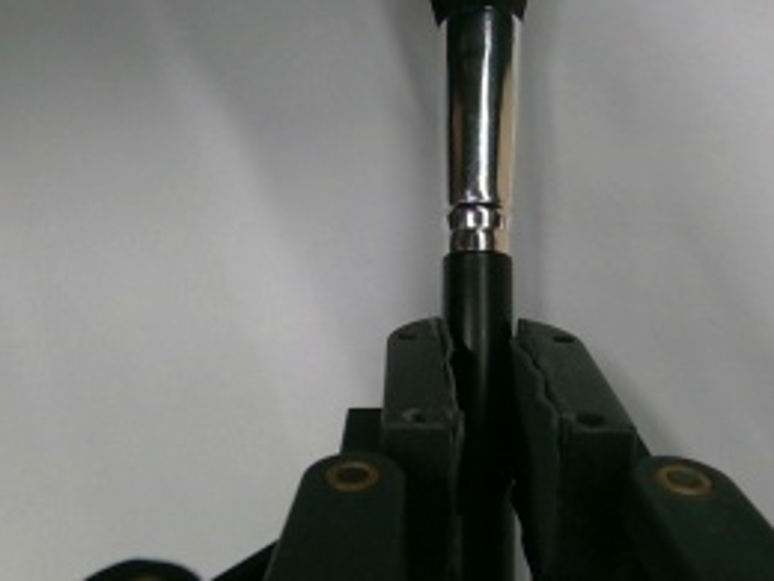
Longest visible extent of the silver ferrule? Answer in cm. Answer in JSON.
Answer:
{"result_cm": 3.7}
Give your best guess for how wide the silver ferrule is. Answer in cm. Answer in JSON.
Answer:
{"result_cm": 1.0}
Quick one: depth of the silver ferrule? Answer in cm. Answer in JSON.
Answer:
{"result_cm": 9.9}
